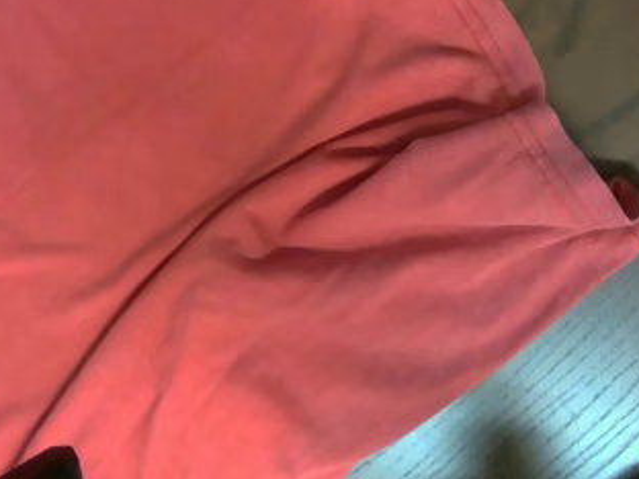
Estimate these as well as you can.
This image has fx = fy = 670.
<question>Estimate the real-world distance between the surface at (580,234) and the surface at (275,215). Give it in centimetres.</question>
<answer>about 14.7 cm</answer>
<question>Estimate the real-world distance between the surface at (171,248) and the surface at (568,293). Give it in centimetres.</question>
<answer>about 19.8 cm</answer>
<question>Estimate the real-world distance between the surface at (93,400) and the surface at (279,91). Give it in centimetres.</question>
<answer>about 19.5 cm</answer>
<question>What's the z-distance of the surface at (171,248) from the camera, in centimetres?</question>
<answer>about 34.0 cm</answer>
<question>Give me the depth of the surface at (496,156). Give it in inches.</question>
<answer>about 11.8 in</answer>
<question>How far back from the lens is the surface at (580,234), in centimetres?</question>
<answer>about 30.7 cm</answer>
